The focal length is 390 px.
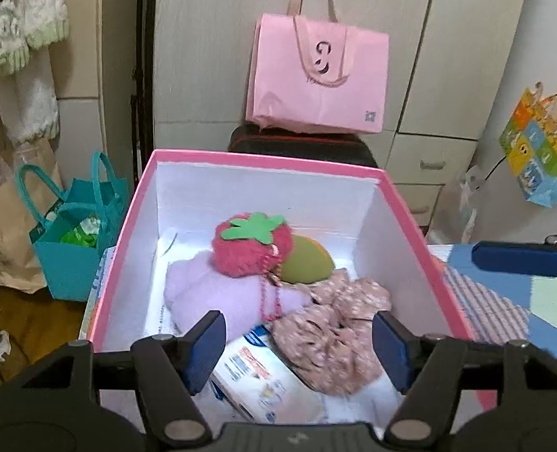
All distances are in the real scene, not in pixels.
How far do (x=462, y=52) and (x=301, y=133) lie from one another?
0.563 metres

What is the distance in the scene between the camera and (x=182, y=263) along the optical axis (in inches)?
12.29

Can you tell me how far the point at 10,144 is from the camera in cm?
88.8

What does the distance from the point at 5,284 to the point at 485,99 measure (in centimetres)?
153.6

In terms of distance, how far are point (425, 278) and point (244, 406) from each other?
0.152 m

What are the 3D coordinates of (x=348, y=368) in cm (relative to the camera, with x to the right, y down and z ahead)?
(4.9, 10.2, 26.0)

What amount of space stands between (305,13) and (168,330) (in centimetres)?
82.8

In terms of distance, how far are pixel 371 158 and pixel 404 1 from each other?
17.41 inches

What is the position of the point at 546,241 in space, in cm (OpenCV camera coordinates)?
(14.9, 0.8, 17.7)

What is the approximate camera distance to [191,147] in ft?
3.335

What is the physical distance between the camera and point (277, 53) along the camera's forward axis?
0.813m

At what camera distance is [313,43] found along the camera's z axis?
82.0 centimetres

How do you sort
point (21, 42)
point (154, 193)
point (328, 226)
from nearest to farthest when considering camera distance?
1. point (154, 193)
2. point (328, 226)
3. point (21, 42)

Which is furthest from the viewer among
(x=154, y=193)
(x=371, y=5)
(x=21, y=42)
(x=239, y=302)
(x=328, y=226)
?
(x=371, y=5)

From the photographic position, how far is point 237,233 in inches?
10.49

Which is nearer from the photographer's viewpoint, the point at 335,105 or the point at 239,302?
the point at 239,302

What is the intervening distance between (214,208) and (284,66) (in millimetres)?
593

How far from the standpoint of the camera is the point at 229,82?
0.925m

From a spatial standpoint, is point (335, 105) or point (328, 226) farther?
point (335, 105)

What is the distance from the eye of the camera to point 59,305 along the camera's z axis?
1.042 meters

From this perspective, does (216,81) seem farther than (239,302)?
Yes

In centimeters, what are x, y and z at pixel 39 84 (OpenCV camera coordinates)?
(-64.6, -37.9, 84.4)

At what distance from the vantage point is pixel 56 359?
0.084 metres
